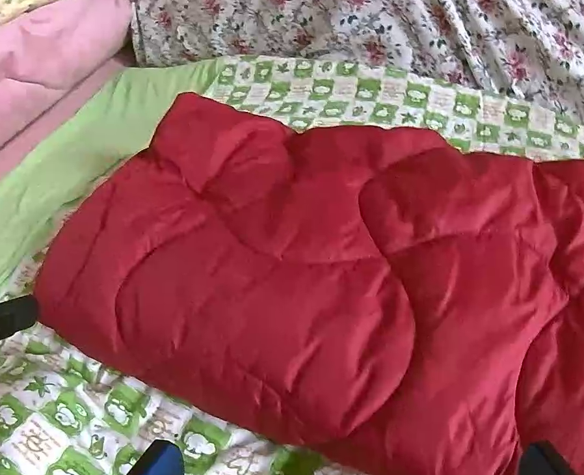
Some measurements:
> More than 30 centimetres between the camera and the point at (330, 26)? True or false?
true
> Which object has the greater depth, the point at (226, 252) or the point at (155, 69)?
the point at (155, 69)
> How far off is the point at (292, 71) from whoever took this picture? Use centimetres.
approx. 69 centimetres
